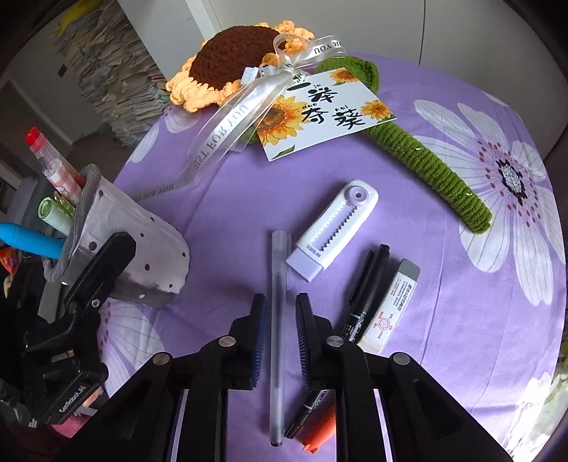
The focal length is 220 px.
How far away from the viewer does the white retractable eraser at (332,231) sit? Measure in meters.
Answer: approx. 0.134 meters
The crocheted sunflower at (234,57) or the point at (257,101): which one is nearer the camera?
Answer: the point at (257,101)
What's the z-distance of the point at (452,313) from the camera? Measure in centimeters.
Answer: approx. 10.7 centimeters
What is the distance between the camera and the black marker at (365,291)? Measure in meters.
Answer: approx. 0.119 meters
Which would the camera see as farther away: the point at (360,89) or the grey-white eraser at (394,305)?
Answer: the point at (360,89)
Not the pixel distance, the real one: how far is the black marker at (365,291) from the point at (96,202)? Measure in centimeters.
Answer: approx. 15.6 centimeters
